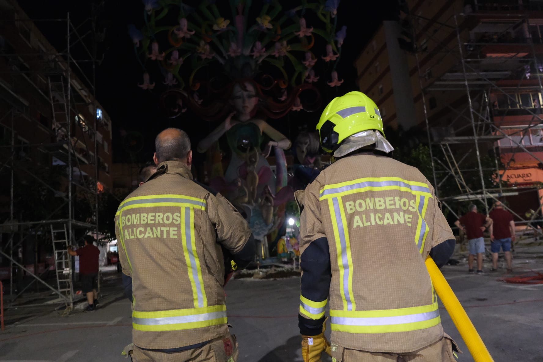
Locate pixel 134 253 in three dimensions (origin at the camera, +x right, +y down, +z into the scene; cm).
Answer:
(-77, 41, 221)

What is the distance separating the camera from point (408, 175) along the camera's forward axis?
6.49 ft

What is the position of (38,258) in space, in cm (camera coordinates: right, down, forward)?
(-1394, 464, 2362)

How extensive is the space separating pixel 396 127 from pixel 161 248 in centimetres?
3873

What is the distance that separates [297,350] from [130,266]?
2993mm

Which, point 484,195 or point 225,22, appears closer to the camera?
point 484,195

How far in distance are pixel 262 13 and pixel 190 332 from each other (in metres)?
15.2

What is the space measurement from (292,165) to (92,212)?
7.78 m

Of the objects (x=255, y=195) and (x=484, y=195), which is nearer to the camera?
(x=484, y=195)

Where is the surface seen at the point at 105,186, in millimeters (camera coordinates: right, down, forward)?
(-16623, 568, 39625)

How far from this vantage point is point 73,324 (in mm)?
7410

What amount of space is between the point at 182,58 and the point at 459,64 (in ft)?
33.8

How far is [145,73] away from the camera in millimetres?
15891

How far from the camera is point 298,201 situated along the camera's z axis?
7.27ft

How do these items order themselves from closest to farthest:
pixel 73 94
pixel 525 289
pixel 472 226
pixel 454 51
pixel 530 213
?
pixel 525 289, pixel 472 226, pixel 454 51, pixel 73 94, pixel 530 213

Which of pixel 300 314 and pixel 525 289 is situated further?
pixel 525 289

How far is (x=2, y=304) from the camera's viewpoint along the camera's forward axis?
7.35 metres

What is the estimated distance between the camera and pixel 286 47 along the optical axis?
16.3 metres

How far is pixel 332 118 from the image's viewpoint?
2141 millimetres

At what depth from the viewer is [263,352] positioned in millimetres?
4691

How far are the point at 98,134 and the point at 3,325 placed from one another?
3152 centimetres

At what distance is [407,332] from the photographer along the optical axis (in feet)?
5.72

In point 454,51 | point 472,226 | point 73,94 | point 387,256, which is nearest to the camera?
point 387,256
